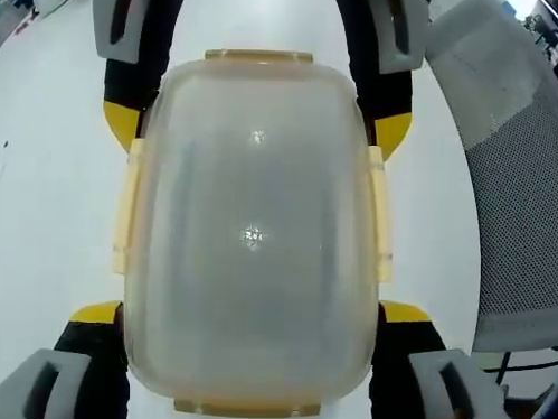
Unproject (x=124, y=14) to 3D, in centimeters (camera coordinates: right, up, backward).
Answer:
(-5.3, 6.8, -4.7)

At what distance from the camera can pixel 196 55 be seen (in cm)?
19.3

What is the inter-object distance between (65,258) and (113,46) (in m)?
0.179

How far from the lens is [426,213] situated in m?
0.179

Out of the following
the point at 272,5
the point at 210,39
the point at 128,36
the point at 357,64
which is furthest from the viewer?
the point at 272,5

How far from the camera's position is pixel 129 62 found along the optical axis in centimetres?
6.6

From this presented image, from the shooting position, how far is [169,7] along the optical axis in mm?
58

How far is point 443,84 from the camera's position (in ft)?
0.843

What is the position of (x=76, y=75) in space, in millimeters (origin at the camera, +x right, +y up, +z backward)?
(-254, 166, -178)

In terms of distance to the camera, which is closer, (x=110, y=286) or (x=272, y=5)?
(x=110, y=286)

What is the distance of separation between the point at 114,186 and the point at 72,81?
7.49 inches

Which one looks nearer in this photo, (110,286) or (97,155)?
(110,286)

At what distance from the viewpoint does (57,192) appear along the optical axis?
0.485ft

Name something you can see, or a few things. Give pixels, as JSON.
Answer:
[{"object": "white table", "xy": [21, 180]}, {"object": "clear container", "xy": [249, 232]}]

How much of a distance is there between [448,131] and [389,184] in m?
0.124

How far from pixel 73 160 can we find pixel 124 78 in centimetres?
15.5

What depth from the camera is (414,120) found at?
0.660 feet

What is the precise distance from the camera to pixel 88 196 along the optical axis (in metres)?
0.152
